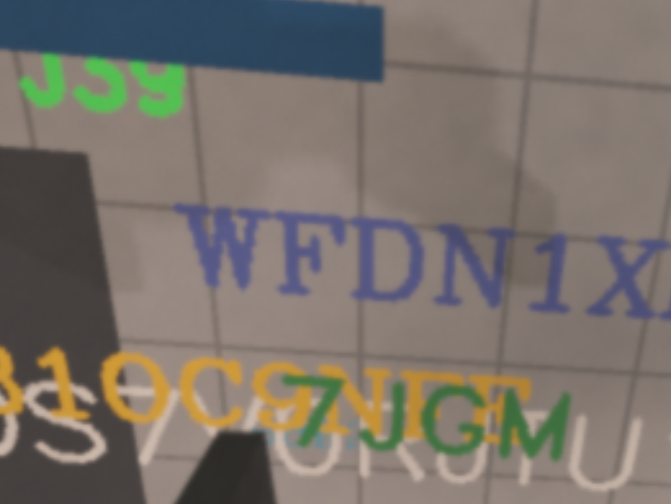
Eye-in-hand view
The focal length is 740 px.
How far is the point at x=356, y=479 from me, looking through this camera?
approx. 17.3 centimeters

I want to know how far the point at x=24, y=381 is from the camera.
approx. 17.7 centimeters

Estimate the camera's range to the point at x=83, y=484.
approx. 18.6 centimeters

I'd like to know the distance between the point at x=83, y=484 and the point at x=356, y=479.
approx. 6.3 centimeters

